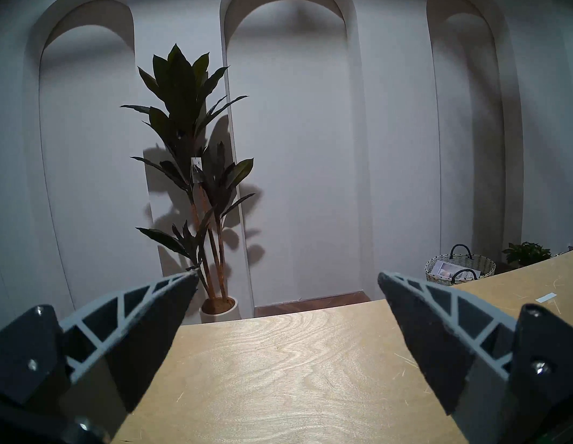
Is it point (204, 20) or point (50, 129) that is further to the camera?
point (50, 129)

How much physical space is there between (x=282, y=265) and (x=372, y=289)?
2.079ft

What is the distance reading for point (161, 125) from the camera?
3.697 ft

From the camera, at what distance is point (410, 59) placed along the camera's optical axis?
4.715ft

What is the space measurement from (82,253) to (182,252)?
2.905 ft

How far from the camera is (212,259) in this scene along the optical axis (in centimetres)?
151.2

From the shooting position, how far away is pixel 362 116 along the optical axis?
1.533 meters

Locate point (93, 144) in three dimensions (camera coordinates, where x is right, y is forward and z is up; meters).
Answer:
(-1.203, 1.480, 0.465)

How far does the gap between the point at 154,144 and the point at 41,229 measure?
0.971 meters

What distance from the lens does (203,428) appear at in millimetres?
221

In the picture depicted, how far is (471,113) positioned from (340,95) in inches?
41.61

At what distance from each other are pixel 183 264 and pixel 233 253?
302 millimetres

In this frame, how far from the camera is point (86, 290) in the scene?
1.669 meters

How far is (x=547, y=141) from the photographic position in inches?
65.10

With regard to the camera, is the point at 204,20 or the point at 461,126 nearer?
the point at 204,20

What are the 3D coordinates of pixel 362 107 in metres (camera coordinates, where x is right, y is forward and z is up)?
(0.462, 1.515, 0.696)

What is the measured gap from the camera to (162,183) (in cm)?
143.4

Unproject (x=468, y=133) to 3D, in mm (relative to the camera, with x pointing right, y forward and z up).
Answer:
(1367, 1770, 649)

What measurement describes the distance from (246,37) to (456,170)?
5.700 ft

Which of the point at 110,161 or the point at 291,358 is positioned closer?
the point at 291,358

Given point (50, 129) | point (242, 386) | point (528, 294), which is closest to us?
point (242, 386)

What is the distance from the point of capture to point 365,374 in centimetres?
27.0

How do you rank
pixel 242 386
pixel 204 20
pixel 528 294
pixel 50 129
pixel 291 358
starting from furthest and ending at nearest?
pixel 50 129, pixel 204 20, pixel 528 294, pixel 291 358, pixel 242 386
